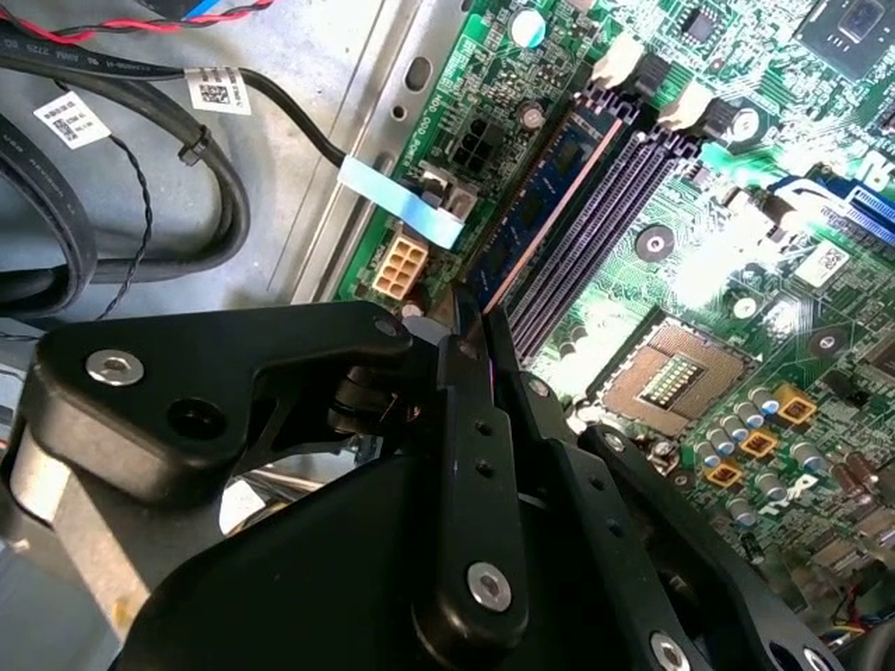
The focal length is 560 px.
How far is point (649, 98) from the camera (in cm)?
14.0
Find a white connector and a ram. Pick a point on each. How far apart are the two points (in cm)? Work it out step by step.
White connector: at (399, 264), depth ≈ 16.1 cm
Ram: at (560, 174), depth ≈ 14.7 cm
Gap across the image ≈ 4.9 cm
Depth gap = 16.1 - 14.7 = 1.4 cm
Straight-line distance = √(gap across the image² + depth gap²) = √(4.9² + 1.4²) = 5.1 cm
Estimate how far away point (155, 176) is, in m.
0.17
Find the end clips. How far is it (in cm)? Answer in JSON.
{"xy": [616, 63], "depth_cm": 12.9}
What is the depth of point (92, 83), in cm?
13.4
